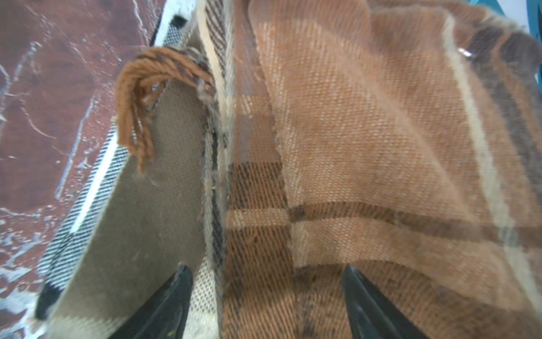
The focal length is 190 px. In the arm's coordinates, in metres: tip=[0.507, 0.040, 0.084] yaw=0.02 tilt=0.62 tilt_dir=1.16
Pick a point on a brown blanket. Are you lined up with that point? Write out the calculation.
Brown blanket: pixel (366, 132)
Spot straight below the gripper: (267, 275)
Gap right in the image ≈ 0.042 m
Gap up in the image ≈ 0.065 m
Image right, in the arm's axes = (cos(yaw), sin(yaw)) = (cos(0.02), sin(0.02)) = (1.000, 0.020)
Image up, in the arm's axes = (-sin(yaw), cos(yaw)) = (-0.020, 1.000)
Move = gap right × image right + gap up × image up = 0.042 × (1.000, 0.020) + 0.065 × (-0.020, 1.000) = (0.041, 0.066) m
Target = tip + move = (0.507, 0.040) + (0.041, 0.066) = (0.548, 0.106) m
Length of the move = √(0.041² + 0.066²) = 0.078 m
Lined up (within 0.02 m)? 0.078 ≥ 0.02, so no
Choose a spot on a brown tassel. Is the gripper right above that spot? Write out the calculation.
Brown tassel: pixel (138, 97)
Spot straight below the gripper: (267, 275)
Gap right in the image ≈ -0.064 m
Gap up in the image ≈ 0.081 m
Image right, in the arm's axes = (cos(yaw), sin(yaw)) = (cos(0.02), sin(0.02)) = (1.000, 0.020)
Image up, in the arm's axes = (-sin(yaw), cos(yaw)) = (-0.020, 1.000)
Move = gap right × image right + gap up × image up = -0.064 × (1.000, 0.020) + 0.081 × (-0.020, 1.000) = (-0.066, 0.080) m
Target = tip + move = (0.507, 0.040) + (-0.066, 0.080) = (0.441, 0.120) m
Length of the move = √((-0.066)² + 0.080²) = 0.104 m
Lined up (within 0.02 m)? 0.104 ≥ 0.02, so no
